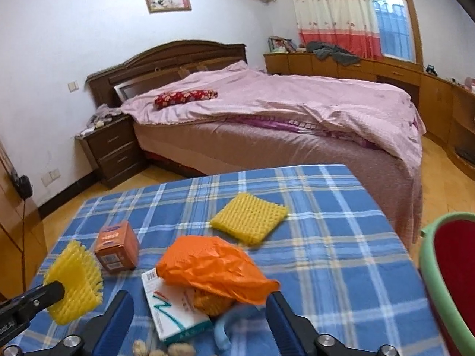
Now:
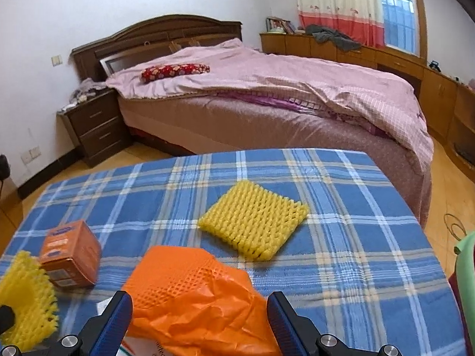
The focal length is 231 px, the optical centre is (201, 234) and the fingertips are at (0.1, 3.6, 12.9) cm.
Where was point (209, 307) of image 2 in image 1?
[216, 259]
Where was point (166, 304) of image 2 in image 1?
[191, 261]
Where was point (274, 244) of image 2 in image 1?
[261, 232]
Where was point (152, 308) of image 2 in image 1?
[183, 263]
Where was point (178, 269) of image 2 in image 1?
[197, 245]
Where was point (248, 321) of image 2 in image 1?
[239, 267]
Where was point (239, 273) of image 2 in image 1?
[237, 248]
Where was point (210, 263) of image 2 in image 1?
[217, 241]
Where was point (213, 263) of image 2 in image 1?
[219, 239]
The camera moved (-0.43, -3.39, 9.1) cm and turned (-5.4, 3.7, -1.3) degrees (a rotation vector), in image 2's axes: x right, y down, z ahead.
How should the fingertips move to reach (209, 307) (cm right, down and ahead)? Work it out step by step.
In image 1: (216, 259)
Lens distortion: small
Corrected for the turn = (216, 259) rotated by (5.4, -3.7, 1.3) degrees = (201, 237)
Disparity in y = 237 − 307 = -70 px
Pixels from centre = 237 − 234 = 3 px
Depth = (focal length × move down − pixels from centre × move ahead) / disparity = (231 × (-3.39) − 3 × 9.1) / (-70) = (-783.09 − 27.3) / (-70) = -810.39 / (-70) = 11.6 cm
Right of the camera = (x − centre x) × depth / focal length = (209 − 201) × 11.6 / 231 = 0.4 cm
Down from the camera = (y − centre y) × depth / focal length = (307 − 234) × 11.6 / 231 = 3.7 cm
Offset = (right, down, depth) − fingertips = (0.4, 3.7, 11.6) − (0.1, 3.6, 12.9) = (0.3, 0.1, -1.3) cm
Between the fingers? yes
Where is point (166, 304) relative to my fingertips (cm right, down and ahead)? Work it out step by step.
In image 1: (191, 261)
Lens distortion: small
Corrected for the turn = (191, 261) rotated by (5.4, -3.7, 1.3) degrees = (176, 239)
Disparity in y = 239 − 304 = -65 px
Pixels from centre = 239 − 234 = 5 px
Depth = (focal length × move down − pixels from centre × move ahead) / disparity = (231 × (-3.39) − 5 × 9.1) / (-65) = (-783.09 − 45.5) / (-65) = -828.59 / (-65) = 12.7 cm
Right of the camera ≈ -2.0 cm
Down from the camera ≈ 4.1 cm
Offset = (right, down, depth) − fingertips = (-2.0, 4.1, 12.7) − (0.1, 3.6, 12.9) = (-2.1, 0.5, -0.2) cm
Between the fingers? maybe
